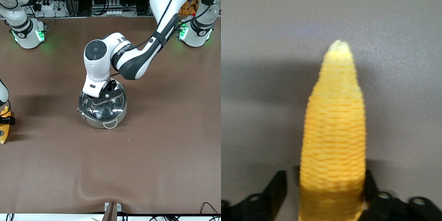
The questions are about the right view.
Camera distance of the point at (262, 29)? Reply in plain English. Roughly 13.0 centimeters.
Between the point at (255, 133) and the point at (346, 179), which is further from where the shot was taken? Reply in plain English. the point at (255, 133)
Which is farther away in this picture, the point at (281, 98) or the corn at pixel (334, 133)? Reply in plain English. The point at (281, 98) is the farther one.
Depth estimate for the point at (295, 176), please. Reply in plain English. Roughly 15.6 centimeters from the viewpoint.
